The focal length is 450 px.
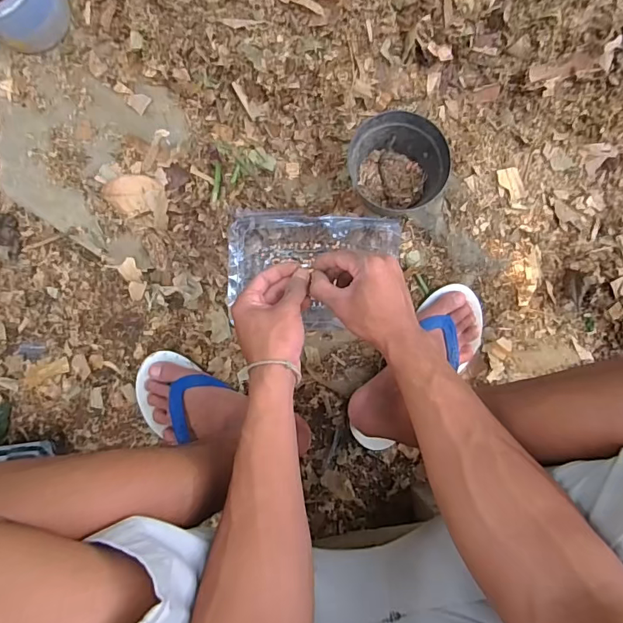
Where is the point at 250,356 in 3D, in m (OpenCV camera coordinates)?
(-0.060, 0.044, 0.459)

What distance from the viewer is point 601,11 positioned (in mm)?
518

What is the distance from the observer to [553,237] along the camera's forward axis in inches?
24.90

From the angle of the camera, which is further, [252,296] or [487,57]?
[487,57]

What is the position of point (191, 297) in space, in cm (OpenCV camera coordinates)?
(-17.2, -2.2, 66.0)

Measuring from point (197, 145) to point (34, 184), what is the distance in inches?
9.57

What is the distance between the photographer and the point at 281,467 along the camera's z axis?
1.293ft

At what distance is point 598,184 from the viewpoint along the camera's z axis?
628 millimetres

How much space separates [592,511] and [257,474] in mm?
258

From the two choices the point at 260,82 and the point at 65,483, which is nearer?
the point at 65,483

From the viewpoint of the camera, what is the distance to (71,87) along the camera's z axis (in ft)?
2.171

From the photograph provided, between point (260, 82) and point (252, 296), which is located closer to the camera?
point (252, 296)

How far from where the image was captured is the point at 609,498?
318 mm

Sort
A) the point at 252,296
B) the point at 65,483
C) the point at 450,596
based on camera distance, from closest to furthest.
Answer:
1. the point at 65,483
2. the point at 450,596
3. the point at 252,296

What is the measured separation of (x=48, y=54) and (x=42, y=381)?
1.575 feet

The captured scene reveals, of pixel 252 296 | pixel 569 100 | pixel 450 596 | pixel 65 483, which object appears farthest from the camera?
pixel 569 100

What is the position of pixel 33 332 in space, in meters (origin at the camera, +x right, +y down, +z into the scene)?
(-0.407, 0.029, 0.688)

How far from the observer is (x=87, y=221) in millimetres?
655

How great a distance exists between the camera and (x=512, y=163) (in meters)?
0.617

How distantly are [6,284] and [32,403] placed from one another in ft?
0.590

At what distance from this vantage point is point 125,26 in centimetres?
62.5

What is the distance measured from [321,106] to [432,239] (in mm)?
248

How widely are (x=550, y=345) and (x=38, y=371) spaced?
0.745 m
